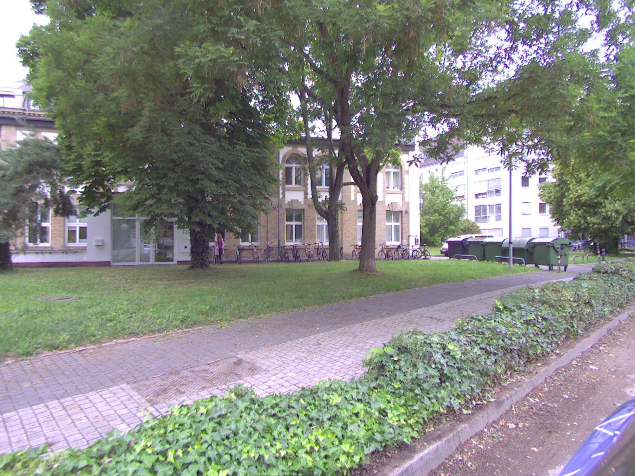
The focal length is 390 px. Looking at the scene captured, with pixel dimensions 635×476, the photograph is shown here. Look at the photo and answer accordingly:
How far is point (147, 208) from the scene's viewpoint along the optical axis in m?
10.2

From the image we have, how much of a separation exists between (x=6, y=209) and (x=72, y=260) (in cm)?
625

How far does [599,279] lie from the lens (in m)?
7.45

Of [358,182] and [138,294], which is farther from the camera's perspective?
[358,182]

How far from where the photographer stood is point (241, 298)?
26.9 feet

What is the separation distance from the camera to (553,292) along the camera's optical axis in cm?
560

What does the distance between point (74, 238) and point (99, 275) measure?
32.1ft

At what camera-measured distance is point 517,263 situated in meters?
19.0

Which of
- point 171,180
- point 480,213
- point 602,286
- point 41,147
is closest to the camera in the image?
point 602,286

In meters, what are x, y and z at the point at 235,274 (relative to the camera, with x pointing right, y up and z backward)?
(-2.77, -1.20, -13.18)

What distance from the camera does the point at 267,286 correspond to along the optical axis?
9954 millimetres

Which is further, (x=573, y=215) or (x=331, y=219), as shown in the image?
(x=573, y=215)

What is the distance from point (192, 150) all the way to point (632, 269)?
1043 centimetres

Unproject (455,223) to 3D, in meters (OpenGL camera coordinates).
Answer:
(14.65, 1.50, -43.06)

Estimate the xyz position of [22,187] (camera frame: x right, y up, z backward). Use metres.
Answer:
(-11.04, 1.83, -14.01)

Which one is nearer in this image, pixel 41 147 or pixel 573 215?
pixel 41 147

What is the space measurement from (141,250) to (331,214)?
37.0 ft

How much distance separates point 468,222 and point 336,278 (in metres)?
42.3

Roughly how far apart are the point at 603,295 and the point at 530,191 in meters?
47.6

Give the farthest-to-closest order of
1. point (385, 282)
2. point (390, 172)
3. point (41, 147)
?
point (390, 172) > point (41, 147) > point (385, 282)

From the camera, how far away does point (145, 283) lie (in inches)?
452

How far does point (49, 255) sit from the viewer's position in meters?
19.2

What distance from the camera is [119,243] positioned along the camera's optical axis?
21911mm
